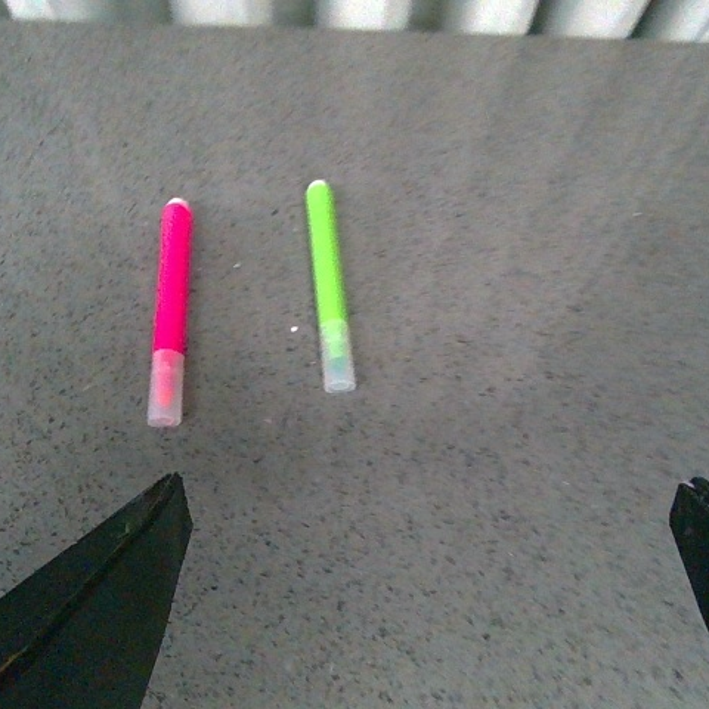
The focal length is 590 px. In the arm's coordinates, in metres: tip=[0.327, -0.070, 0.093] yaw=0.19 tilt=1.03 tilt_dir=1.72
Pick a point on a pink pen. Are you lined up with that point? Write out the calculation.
Pink pen: pixel (167, 375)
Going straight down, the gripper lands at: (358, 609)
Gap right in the image ≈ -0.095 m
Gap up in the image ≈ 0.101 m
Image right, in the arm's axes = (cos(yaw), sin(yaw)) = (cos(0.19), sin(0.19)) = (0.982, 0.189)
Image up, in the arm's axes = (-sin(yaw), cos(yaw)) = (-0.189, 0.982)
Move = gap right × image right + gap up × image up = -0.095 × (0.982, 0.189) + 0.101 × (-0.189, 0.982) = (-0.112, 0.081) m
Goal = tip + move = (0.327, -0.070) + (-0.112, 0.081) = (0.215, 0.011) m
Distance to move = √((-0.112)² + 0.081²) = 0.138 m
Lined up (within 0.02 m)? 0.138 ≥ 0.02, so no
